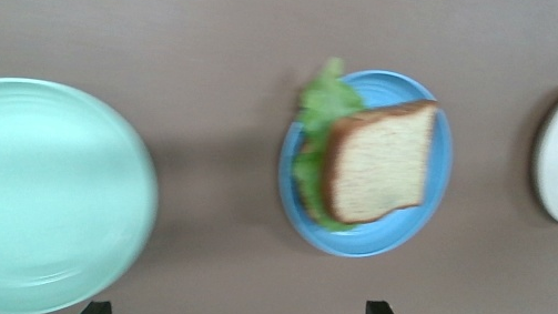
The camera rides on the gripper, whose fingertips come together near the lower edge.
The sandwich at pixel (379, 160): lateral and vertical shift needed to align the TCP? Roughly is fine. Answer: 12 cm to the right; 3 cm up.
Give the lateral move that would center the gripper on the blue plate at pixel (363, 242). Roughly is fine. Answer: 12 cm to the right.
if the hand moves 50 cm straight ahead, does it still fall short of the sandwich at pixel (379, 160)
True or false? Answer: False.
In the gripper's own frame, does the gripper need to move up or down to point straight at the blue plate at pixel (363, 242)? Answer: Down.
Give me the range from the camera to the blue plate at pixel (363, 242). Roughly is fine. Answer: 48 cm.
